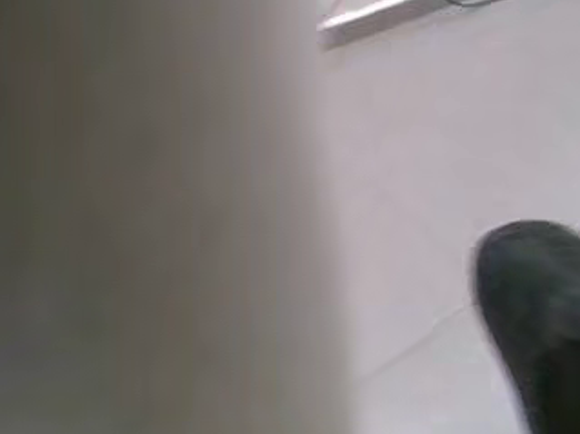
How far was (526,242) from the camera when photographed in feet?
0.318

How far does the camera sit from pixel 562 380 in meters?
0.080

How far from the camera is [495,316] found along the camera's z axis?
93mm

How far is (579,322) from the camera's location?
79 millimetres
